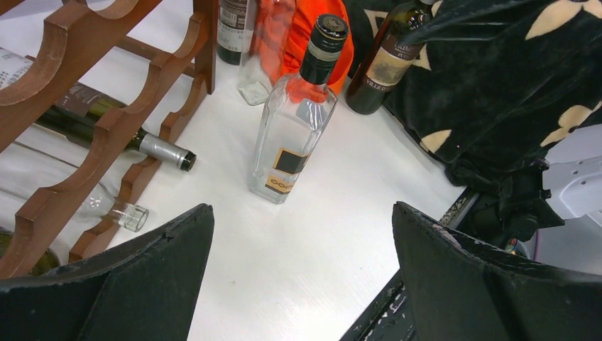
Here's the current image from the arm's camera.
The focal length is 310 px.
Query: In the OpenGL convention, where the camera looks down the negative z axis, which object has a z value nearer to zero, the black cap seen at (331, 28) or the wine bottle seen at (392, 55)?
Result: the black cap
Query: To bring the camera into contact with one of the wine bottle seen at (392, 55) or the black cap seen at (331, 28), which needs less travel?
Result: the black cap
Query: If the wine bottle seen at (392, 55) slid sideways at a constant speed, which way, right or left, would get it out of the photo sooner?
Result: right
